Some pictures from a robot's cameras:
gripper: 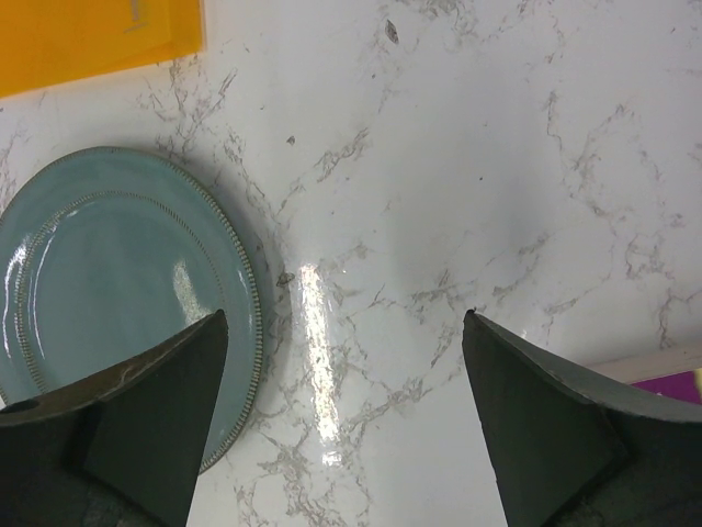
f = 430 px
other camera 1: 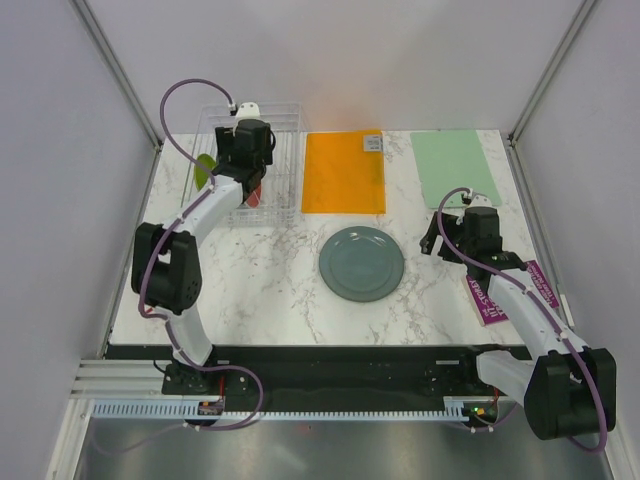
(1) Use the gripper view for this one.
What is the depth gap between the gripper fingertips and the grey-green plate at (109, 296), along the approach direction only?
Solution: 9.4 cm
